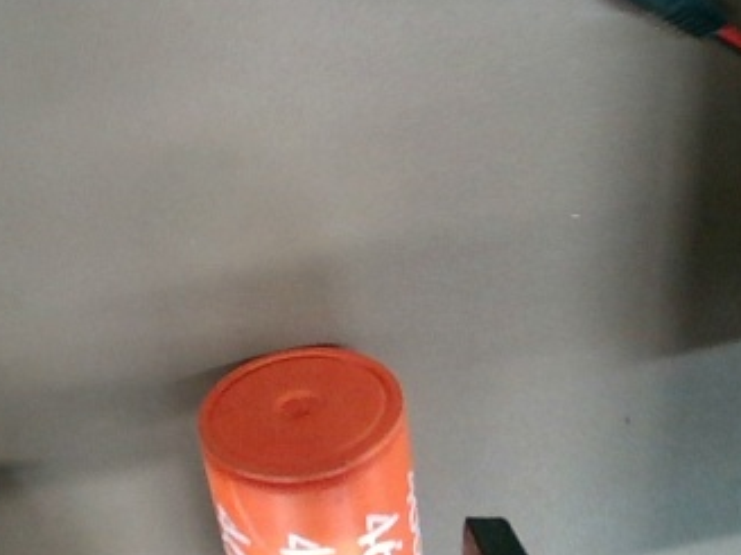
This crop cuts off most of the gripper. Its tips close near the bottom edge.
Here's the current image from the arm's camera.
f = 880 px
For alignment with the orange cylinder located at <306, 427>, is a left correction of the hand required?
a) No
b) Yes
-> a
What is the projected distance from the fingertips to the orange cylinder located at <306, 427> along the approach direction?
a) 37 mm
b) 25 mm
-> b
